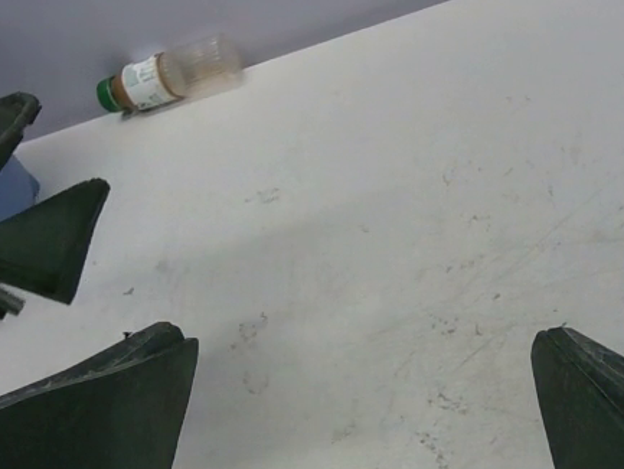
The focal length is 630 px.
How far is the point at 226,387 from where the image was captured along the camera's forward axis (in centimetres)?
49.4

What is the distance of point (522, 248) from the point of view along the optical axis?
448mm

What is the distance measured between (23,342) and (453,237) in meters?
0.43

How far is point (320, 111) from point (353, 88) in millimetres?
41

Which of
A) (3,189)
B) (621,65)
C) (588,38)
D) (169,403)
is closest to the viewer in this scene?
(169,403)

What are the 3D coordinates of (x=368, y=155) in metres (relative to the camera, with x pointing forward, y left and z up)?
(0.573, -0.053, 0.072)

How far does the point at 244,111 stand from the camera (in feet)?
2.26

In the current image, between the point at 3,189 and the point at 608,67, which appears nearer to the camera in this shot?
the point at 608,67

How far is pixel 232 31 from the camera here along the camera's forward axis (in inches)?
28.35

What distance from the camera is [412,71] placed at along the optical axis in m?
0.61

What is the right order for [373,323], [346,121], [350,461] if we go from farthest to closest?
[346,121] > [373,323] > [350,461]

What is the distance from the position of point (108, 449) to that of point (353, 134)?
513 mm

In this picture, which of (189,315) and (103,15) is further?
(103,15)

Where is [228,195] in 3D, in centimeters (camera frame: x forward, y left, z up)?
(62.3, 7.9, 3.7)

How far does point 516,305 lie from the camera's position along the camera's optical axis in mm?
426

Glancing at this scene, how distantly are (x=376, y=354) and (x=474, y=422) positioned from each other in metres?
0.09

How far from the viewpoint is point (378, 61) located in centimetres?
64.3

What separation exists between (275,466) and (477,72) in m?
0.38

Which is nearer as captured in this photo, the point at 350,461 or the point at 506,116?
the point at 350,461

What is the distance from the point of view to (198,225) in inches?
24.26

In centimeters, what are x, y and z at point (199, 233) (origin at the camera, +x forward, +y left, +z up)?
(60.9, 10.5, 0.1)

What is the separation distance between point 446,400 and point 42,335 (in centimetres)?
40.8

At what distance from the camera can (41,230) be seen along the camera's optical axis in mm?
394
